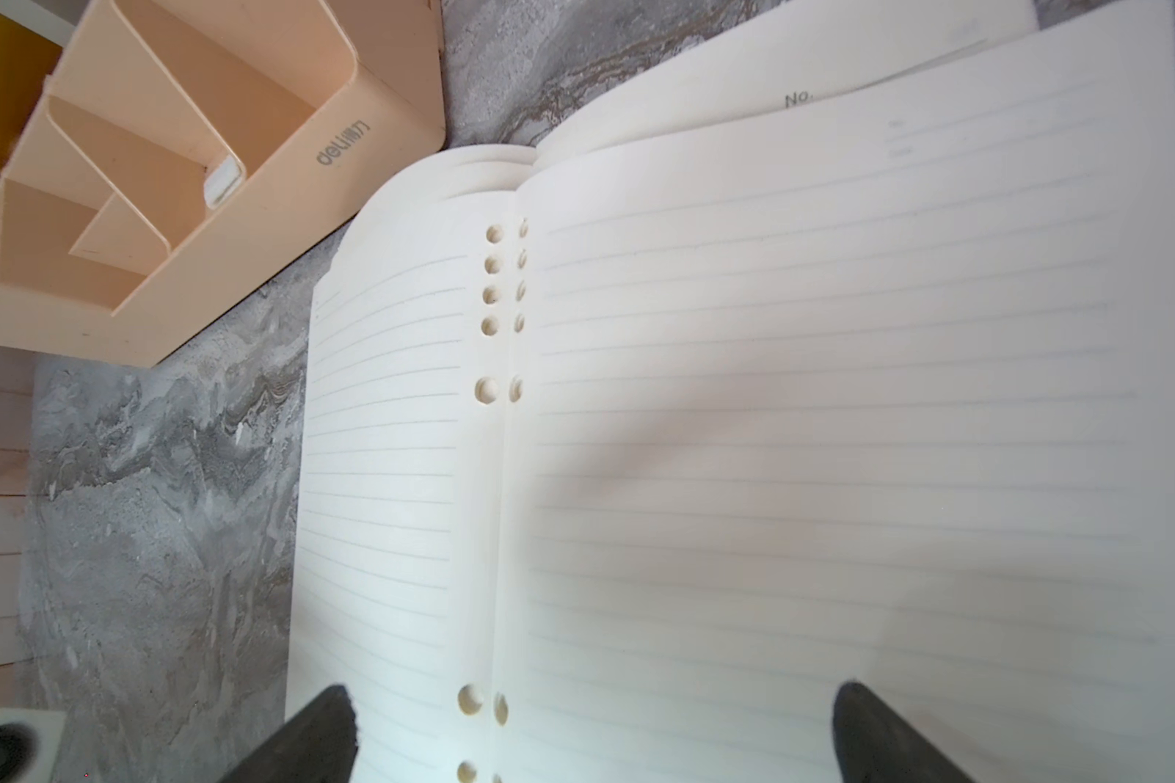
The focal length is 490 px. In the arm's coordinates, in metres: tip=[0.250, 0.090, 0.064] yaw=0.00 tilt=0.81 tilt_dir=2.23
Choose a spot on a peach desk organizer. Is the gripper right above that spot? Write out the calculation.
Peach desk organizer: at (150, 190)
Going straight down, the gripper lands at: (701, 651)
Error right in the image: about -0.278 m
Error up in the image: about 0.191 m
Image right, in the arm's axes = (cos(yaw), sin(yaw)) = (cos(0.00), sin(0.00)) = (1.000, 0.000)
Image up, in the arm's axes = (-sin(yaw), cos(yaw)) = (0.000, 1.000)
Move = error right * image right + error up * image up = -0.278 * (1.000, 0.000) + 0.191 * (0.000, 1.000) = (-0.278, 0.191) m
Target = tip + move = (0.250, 0.090) + (-0.278, 0.191) = (-0.028, 0.281) m
Distance to move = sqrt((-0.278)^2 + 0.191^2) = 0.337 m
Lined up (within 0.02 m)? 0.337 >= 0.02, so no
